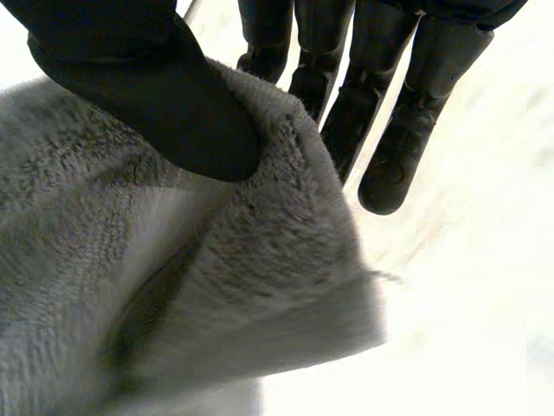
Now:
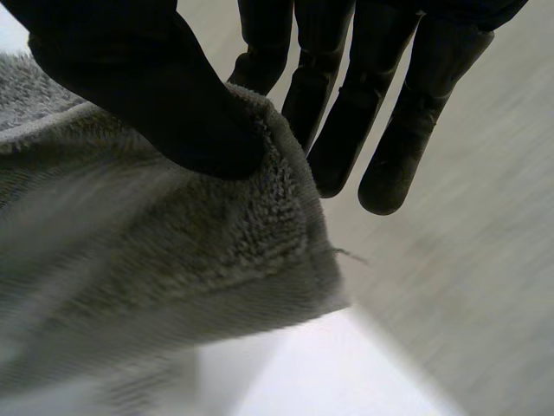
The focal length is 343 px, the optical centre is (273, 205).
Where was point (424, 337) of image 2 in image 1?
out of view
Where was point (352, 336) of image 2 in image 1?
out of view
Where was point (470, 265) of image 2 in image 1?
out of view
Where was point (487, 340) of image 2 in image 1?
out of view
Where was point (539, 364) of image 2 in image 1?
out of view
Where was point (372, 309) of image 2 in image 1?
out of view
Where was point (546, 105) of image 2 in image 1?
out of view
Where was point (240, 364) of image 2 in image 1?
out of view
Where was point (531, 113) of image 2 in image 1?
out of view
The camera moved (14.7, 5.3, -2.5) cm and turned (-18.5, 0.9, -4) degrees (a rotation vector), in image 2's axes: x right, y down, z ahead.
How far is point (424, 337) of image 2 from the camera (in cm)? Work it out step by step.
Same point in image 1: out of view, so can't triangulate
Estimated depth ≈ 53.1 cm
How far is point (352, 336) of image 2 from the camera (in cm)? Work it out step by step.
Same point in image 1: out of view, so can't triangulate
Estimated depth ≈ 52.3 cm
